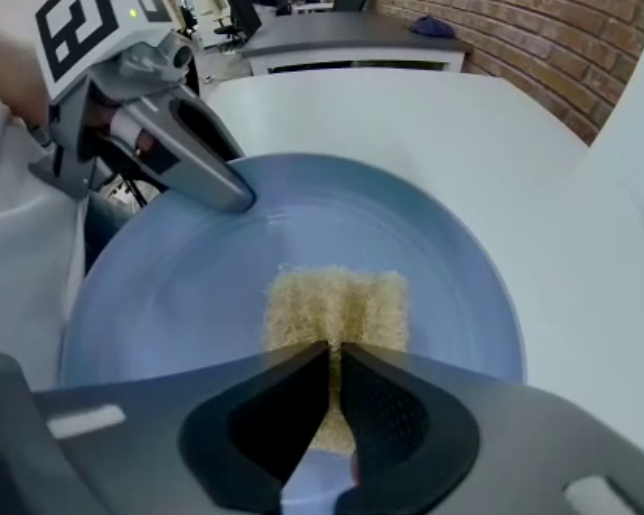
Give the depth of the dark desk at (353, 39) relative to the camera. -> 52.9 centimetres
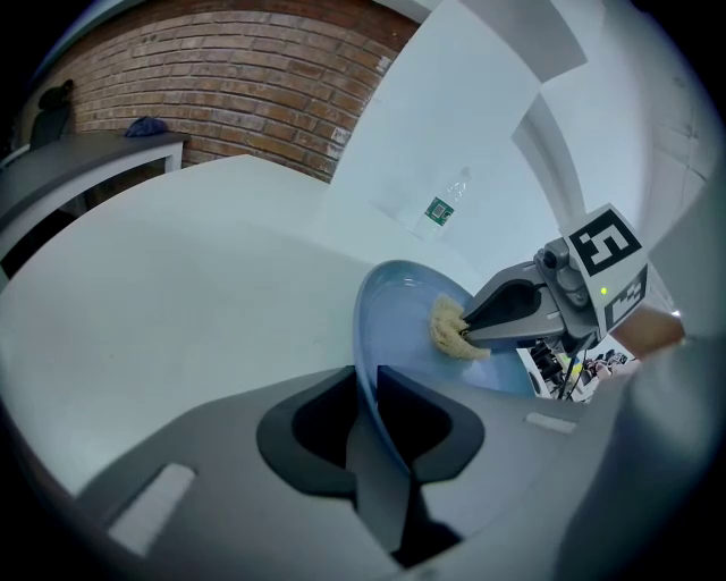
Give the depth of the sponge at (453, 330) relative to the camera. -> 15.9 centimetres
